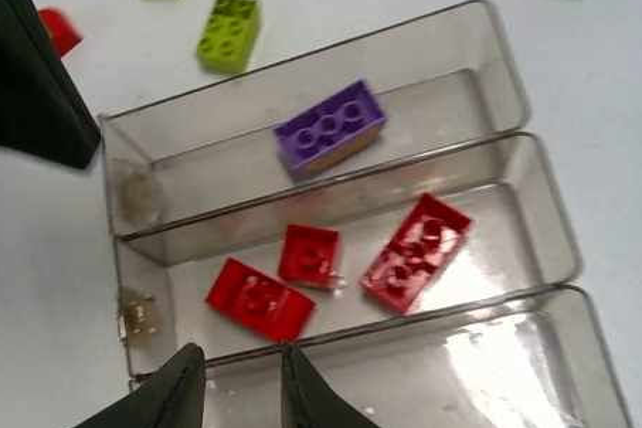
Would denying that the purple lego located at column 345, row 124 is to the left of the yellow-green lego located at column 234, row 21 be a mistake? no
Which one, the yellow-green lego located at column 234, row 21 or the purple lego located at column 345, row 124, is not the rightmost of the two? the yellow-green lego
If this image were a map with north pointing down, which of the yellow-green lego located at column 234, row 21 or the purple lego located at column 345, row 124 would lie further north? the purple lego
